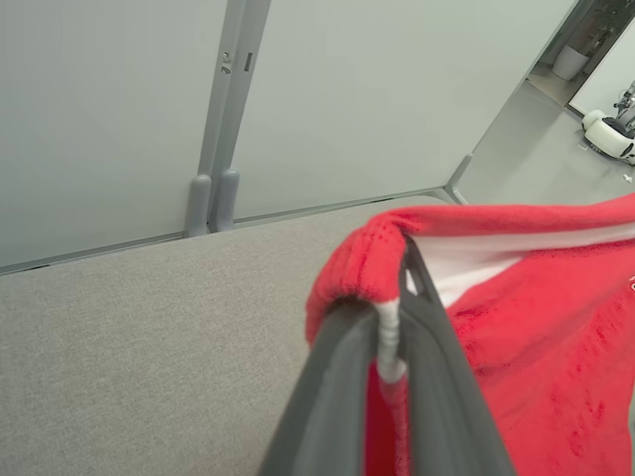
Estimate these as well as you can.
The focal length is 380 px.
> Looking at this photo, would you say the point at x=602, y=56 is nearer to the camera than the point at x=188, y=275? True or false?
false
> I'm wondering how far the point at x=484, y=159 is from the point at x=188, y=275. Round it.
229 cm
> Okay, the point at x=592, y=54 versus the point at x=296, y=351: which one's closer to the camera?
the point at x=296, y=351
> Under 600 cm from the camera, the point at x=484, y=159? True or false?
true
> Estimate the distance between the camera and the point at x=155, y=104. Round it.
66 cm
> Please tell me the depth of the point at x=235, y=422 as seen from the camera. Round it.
38 cm
